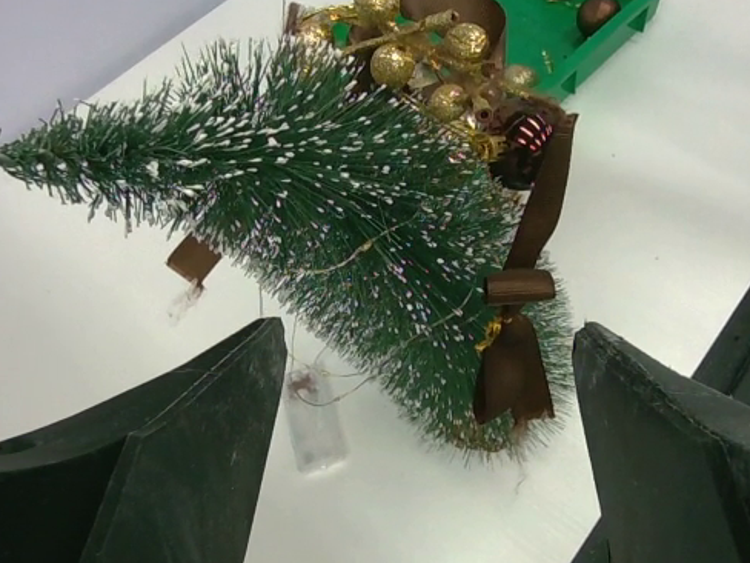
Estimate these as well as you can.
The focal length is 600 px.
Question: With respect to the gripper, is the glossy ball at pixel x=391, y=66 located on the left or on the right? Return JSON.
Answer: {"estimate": "left"}

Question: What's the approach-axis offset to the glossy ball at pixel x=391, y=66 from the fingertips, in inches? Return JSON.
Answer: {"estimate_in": 3.2}

